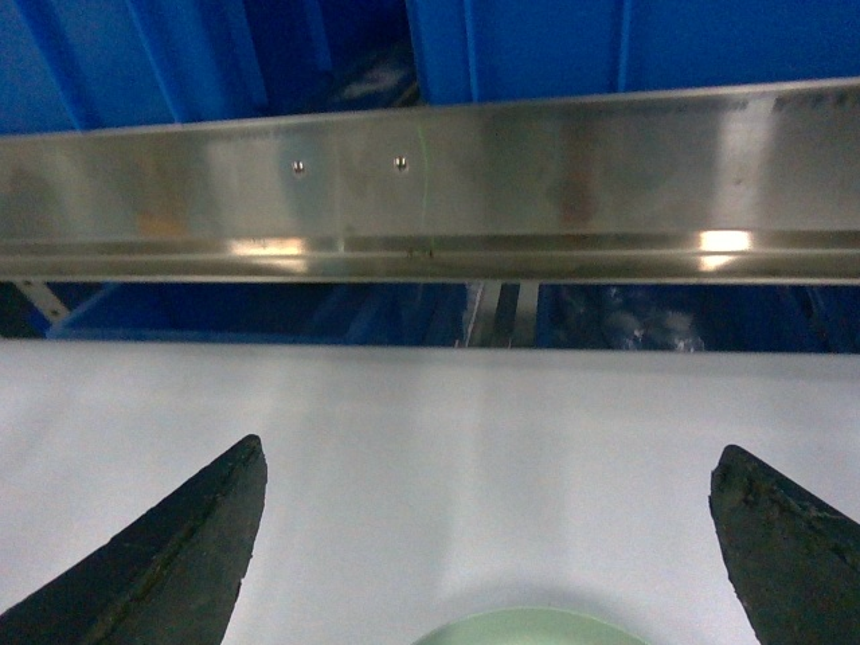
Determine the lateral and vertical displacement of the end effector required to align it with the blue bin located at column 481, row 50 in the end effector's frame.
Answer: Right 0.9 centimeters and up 6.1 centimeters.
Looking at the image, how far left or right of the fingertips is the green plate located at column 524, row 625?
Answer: Right 3.0 centimeters.
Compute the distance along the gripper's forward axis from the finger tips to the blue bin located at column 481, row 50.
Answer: 19.5 centimeters.
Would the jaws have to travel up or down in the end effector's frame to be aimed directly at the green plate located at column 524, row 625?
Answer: Down.
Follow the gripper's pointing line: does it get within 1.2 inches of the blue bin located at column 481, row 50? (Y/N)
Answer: N.
